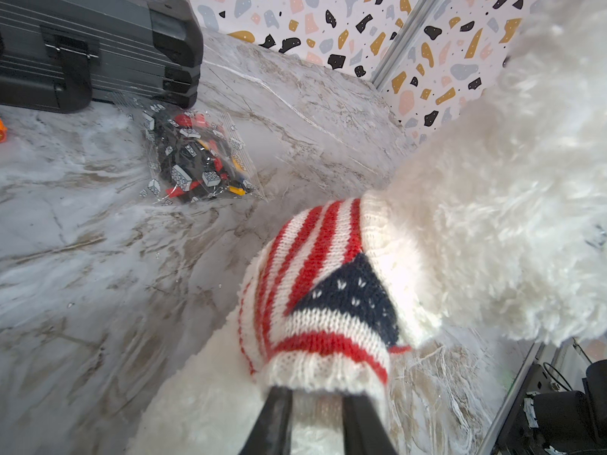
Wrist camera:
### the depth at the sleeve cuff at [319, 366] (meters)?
Approximately 0.076 m.

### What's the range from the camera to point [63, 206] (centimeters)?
Approximately 22.3 cm.

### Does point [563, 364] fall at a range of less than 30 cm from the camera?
No.

